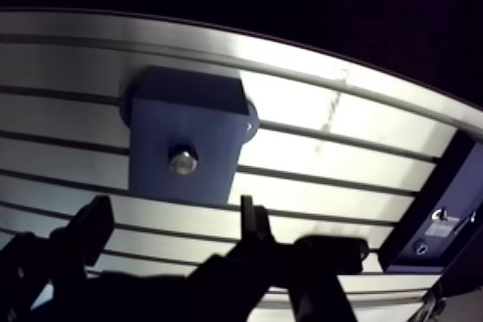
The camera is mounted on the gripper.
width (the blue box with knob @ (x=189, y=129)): 7.4 cm.
